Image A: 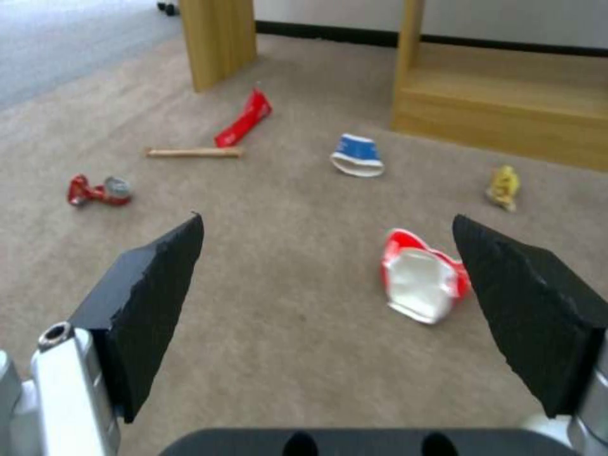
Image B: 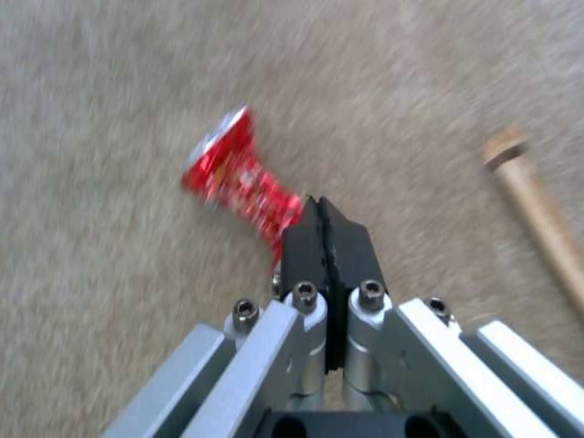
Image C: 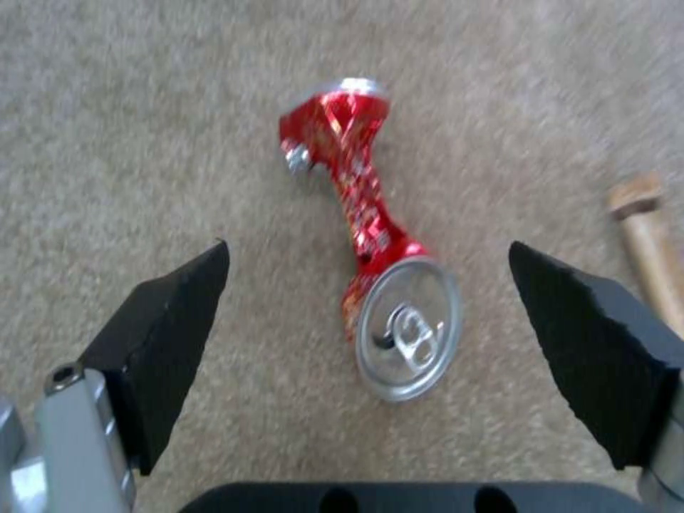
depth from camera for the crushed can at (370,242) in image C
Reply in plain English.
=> It's roughly 0.153 m from the lens.
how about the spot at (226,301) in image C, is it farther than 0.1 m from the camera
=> yes
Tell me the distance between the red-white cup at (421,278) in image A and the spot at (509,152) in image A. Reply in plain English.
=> My estimate is 0.472 m.
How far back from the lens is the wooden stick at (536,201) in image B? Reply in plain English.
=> Around 0.186 m.
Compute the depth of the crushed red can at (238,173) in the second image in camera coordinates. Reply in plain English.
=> The camera is 0.163 m from the crushed red can at (238,173) in the second image.
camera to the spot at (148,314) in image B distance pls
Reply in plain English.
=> Close to 0.175 m.
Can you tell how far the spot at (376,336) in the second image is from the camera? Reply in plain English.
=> Its depth is about 0.088 m.
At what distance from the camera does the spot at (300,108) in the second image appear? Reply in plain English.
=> Roughly 0.212 m.
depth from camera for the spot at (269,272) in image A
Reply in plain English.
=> Maybe 0.520 m.
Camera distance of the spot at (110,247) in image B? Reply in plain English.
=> Maybe 0.185 m.
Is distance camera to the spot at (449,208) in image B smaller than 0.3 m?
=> yes
